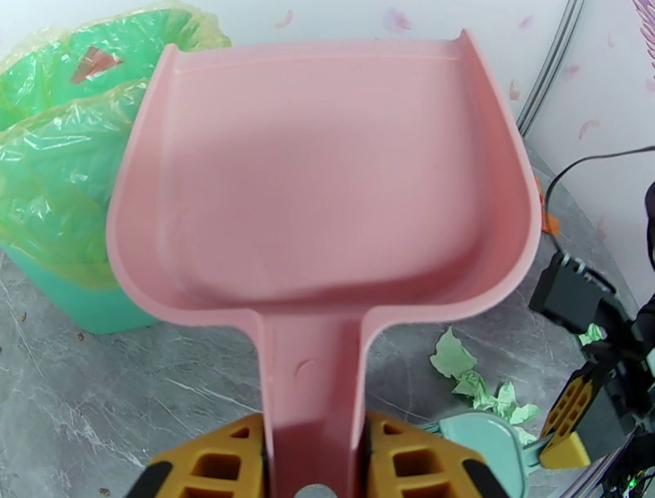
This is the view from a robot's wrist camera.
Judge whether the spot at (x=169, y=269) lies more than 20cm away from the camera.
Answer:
no
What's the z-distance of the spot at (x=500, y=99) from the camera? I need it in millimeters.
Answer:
100mm
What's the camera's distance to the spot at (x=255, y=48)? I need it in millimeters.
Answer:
134mm
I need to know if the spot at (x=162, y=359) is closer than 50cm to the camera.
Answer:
yes
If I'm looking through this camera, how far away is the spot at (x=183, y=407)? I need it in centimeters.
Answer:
29.1cm
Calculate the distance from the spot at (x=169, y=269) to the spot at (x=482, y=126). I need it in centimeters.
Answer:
13.2cm
